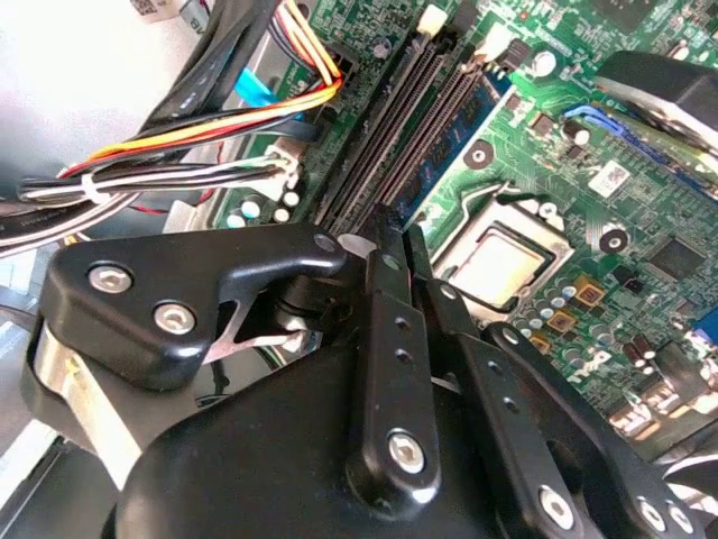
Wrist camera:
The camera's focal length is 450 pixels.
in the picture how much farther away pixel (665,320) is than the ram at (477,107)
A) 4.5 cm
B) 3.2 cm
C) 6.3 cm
C
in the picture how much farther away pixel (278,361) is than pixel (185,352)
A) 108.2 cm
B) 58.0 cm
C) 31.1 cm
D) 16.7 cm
D
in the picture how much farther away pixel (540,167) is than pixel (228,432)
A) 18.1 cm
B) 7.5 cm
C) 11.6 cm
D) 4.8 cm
C
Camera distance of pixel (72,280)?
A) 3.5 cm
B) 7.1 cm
B
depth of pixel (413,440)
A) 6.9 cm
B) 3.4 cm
A
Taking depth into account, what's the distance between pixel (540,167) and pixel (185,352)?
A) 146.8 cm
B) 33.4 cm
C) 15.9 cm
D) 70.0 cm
C
